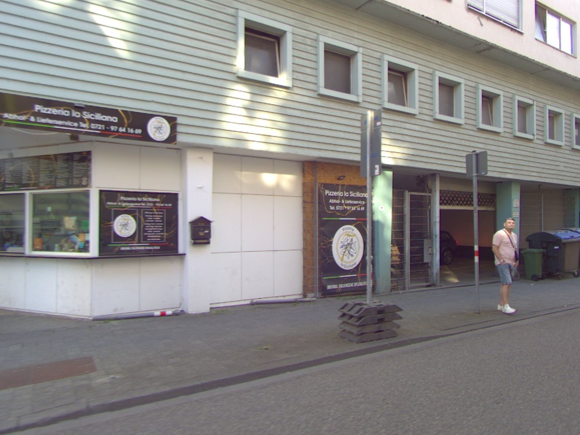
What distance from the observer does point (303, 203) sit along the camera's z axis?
8583mm

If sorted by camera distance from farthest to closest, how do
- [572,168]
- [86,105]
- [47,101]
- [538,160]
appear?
[572,168]
[538,160]
[86,105]
[47,101]

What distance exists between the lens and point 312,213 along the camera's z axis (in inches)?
335

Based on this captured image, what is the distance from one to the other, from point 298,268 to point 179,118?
160 inches

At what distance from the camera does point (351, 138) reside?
28.4 feet

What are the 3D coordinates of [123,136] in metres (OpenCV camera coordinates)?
(-2.87, -1.34, 6.37)

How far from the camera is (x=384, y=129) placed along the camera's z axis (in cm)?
928

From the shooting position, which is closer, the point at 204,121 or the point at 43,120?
the point at 43,120

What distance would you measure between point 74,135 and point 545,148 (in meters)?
14.3

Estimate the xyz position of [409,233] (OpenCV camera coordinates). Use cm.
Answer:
(317, 42, 1041)

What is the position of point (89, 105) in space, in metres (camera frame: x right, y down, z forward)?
(-3.12, -1.67, 5.69)

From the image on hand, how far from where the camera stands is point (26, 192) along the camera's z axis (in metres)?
6.69

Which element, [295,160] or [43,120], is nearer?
[43,120]

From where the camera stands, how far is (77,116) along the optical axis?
5538mm

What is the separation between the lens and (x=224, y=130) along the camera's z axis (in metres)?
6.89

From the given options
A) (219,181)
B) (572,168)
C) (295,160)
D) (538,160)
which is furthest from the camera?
(572,168)

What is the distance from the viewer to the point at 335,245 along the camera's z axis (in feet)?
29.0

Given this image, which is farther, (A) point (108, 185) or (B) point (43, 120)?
(A) point (108, 185)

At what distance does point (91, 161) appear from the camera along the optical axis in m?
6.22

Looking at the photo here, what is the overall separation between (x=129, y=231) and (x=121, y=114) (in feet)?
6.36

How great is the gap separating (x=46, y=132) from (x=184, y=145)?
2200 millimetres

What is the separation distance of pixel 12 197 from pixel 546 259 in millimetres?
14684

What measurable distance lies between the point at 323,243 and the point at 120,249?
169 inches
